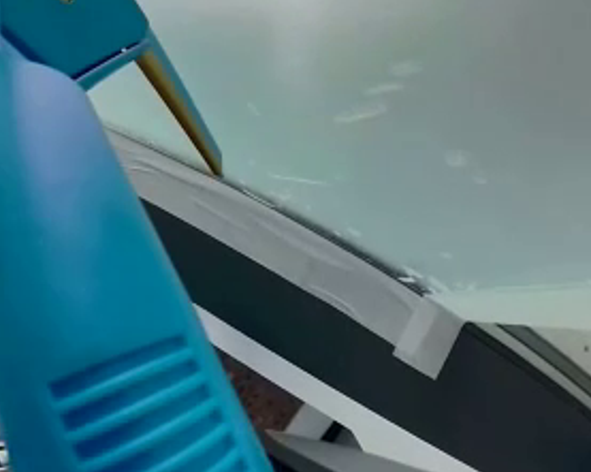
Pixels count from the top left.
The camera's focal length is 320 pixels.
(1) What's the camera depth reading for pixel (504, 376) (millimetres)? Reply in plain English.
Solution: It's 291 mm away.
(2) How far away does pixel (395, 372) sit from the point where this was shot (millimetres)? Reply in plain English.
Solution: It's roughly 294 mm from the lens.
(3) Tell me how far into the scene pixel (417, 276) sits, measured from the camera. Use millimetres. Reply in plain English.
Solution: It's 270 mm away.
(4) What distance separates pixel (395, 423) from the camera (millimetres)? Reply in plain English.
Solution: It's roughly 301 mm from the lens.
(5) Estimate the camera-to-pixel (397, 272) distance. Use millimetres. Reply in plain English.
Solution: It's roughly 284 mm from the lens.
